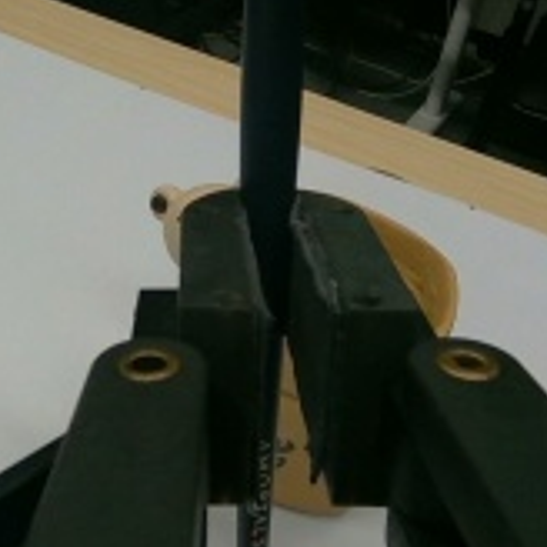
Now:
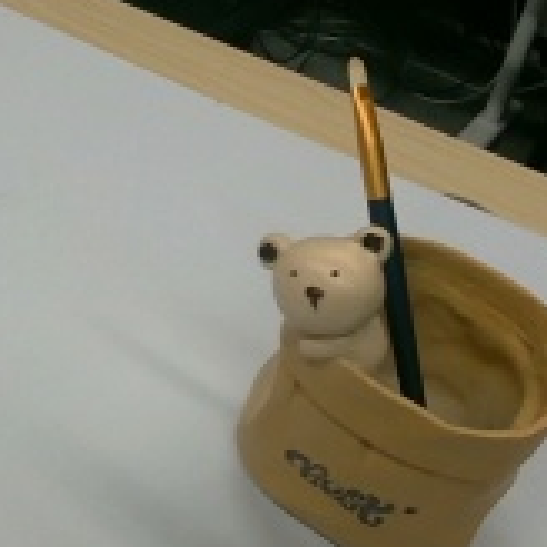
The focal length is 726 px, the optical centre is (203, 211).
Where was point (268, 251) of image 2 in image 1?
[159, 202]
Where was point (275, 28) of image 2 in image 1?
[220, 31]
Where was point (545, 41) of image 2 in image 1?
[479, 34]
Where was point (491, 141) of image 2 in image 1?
[434, 131]
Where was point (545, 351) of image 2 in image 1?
[432, 289]
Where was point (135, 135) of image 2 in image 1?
[58, 121]
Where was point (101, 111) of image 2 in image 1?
[25, 100]
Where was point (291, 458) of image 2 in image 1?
hidden
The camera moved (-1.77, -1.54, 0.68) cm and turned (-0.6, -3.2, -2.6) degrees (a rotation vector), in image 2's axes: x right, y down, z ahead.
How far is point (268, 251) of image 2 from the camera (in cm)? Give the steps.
Same point in image 1: (159, 202)
Lens distortion: small
With the camera's turn undone = (159, 202) rotated by (0.6, 3.2, 2.6) degrees = (200, 193)
Parallax in x = 200 − 268 = -68 px
Pixels from centre = 200 − 203 = -3 px
Depth = (focal length × move right − pixels from centre × move ahead) ÷ parallax = (726 × (-1.77) − (-3) × 0.68) ÷ (-68) = (-1285.02 − (-2.04)) ÷ (-68) = -1282.98 ÷ (-68) = 18.9 cm
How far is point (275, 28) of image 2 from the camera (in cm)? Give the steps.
Same point in image 1: (220, 31)
Lens distortion: small
With the camera's turn undone = (220, 31) rotated by (0.6, 3.2, 2.6) degrees = (269, 24)
Parallax in x = 269 − 275 = -6 px, too small to triangulate
Depth by eye ≈ 200.2 cm
